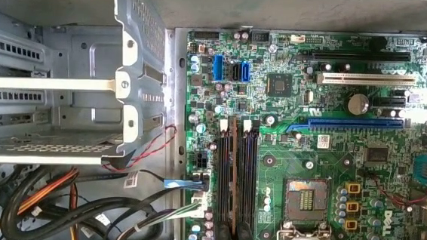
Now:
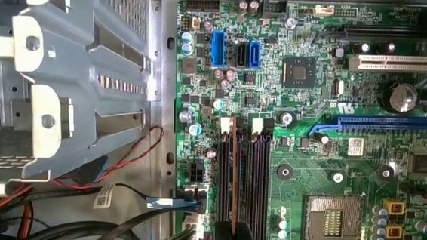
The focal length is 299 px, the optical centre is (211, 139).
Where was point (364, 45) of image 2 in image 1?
[327, 65]
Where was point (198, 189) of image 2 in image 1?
[202, 174]
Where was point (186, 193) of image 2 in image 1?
[194, 176]
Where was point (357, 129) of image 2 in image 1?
[324, 128]
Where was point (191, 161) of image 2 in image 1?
[198, 152]
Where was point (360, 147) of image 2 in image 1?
[327, 142]
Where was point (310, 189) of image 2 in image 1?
[288, 173]
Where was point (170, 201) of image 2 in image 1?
[182, 182]
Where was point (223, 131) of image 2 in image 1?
[222, 129]
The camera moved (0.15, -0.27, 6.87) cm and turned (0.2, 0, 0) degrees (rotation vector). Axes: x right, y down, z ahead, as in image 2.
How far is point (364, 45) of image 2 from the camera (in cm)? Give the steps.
Match in image 1: (327, 65)
Lens distortion: small
Without the rotation = (327, 65) rotated by (-0.2, 0, 0) degrees = (327, 66)
Shift in x = 327 − 364 = -37 px
Pixels from centre = 327 − 211 = 116 px
Depth = (focal length × move right − pixels from centre × move ahead) ÷ shift = (299 × 0.15 − 116 × 6.87) ÷ (-37) = (44.85 − 796.92) ÷ (-37) = -752.07 ÷ (-37) = 20.3 cm
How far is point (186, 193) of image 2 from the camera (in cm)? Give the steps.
Match in image 1: (194, 176)
Lens distortion: small
Without the rotation = (194, 176) rotated by (-0.2, 0, 0) degrees = (194, 177)
Shift in y = 177 − 193 = -16 px
Pixels from centre = 177 − 139 = 38 px
Depth = (focal length × move down − pixels from centre × move ahead) ÷ shift = (299 × (-0.27) − 38 × 6.87) ÷ (-16) = (-80.73 − 261.06) ÷ (-16) = -341.79 ÷ (-16) = 21.4 cm
